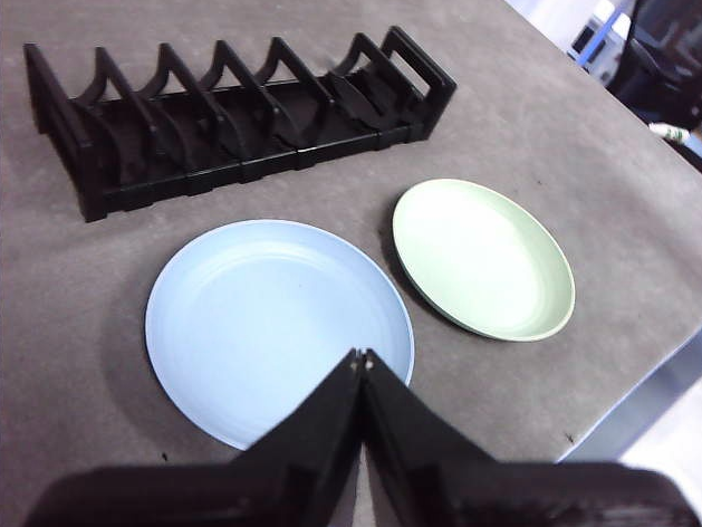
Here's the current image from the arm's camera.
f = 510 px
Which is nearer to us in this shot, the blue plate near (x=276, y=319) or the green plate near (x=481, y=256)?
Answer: The blue plate, by the look of it.
